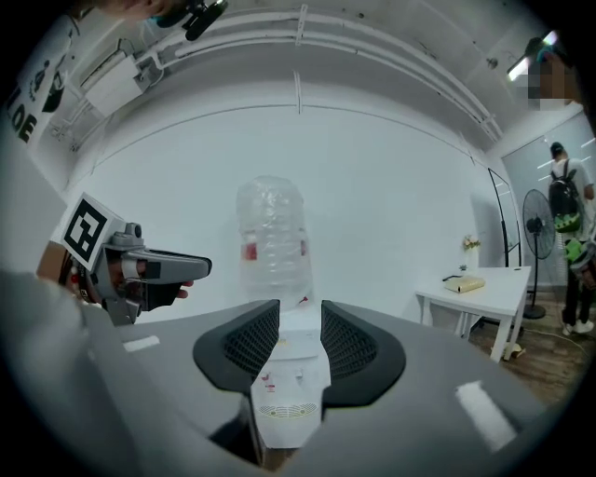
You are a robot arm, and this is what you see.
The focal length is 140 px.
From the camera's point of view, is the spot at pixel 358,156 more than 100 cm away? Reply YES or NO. NO
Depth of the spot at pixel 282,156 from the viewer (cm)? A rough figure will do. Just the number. 73
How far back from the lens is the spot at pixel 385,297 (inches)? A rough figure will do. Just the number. 26
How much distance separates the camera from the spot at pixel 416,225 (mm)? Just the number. 749
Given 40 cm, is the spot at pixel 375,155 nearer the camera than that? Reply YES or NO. NO
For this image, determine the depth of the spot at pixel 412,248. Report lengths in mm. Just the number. 723
